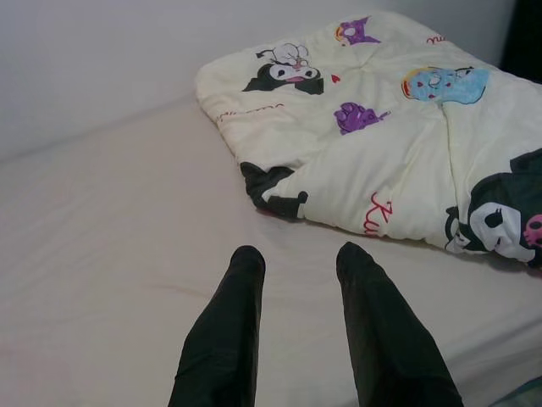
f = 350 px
Where along the depth axis is the surface at (8, 201), counting from the camera? -> 0.761 m
camera to the surface at (105, 108) distance pls -> 0.887 m
Determine the additional camera distance of the surface at (451, 122) over the surface at (483, 234). -> 0.086 m
